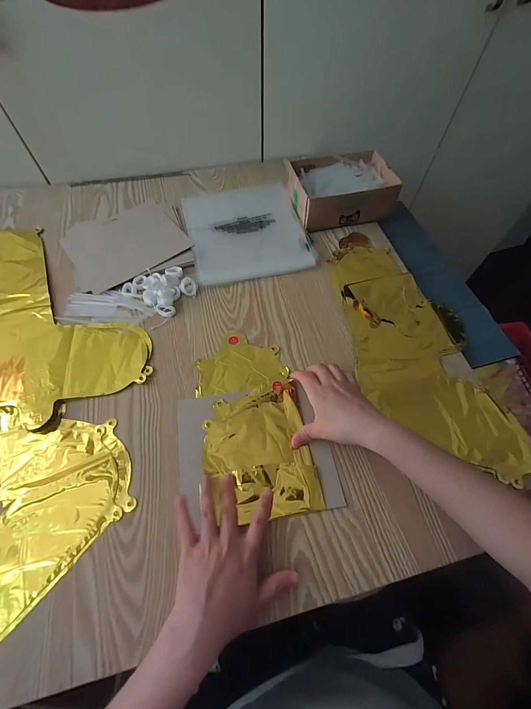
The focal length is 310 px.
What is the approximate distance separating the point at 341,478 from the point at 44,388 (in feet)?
1.369

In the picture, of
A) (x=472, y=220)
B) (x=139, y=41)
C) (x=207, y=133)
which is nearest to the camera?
(x=139, y=41)

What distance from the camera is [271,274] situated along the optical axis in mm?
557

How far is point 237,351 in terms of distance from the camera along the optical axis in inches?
18.62

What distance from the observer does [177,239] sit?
1.912ft

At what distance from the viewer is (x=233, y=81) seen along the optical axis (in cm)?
62.3

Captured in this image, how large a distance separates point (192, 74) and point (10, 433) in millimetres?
701

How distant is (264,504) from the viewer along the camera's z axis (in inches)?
14.34

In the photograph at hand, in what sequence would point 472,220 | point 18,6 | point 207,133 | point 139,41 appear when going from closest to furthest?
point 18,6 → point 139,41 → point 207,133 → point 472,220

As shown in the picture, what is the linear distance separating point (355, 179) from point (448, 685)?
0.969 meters

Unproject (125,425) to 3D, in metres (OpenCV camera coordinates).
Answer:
(-0.188, 0.095, 0.420)

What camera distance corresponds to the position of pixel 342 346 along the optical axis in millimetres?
482

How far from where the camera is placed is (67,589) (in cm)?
33.4

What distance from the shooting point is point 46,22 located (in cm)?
48.5

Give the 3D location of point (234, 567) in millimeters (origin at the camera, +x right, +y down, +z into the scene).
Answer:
(-31, 210, 308)

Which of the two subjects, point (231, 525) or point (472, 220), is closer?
point (231, 525)

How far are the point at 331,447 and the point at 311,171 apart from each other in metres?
0.531

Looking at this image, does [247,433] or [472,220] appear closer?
[247,433]

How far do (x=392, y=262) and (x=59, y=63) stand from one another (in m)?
0.667

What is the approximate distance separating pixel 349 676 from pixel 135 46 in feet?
3.129

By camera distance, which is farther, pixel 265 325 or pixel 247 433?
pixel 265 325

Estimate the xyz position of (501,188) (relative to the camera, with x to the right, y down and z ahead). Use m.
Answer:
(0.851, -0.598, 1.127)

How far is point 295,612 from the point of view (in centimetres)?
32.3
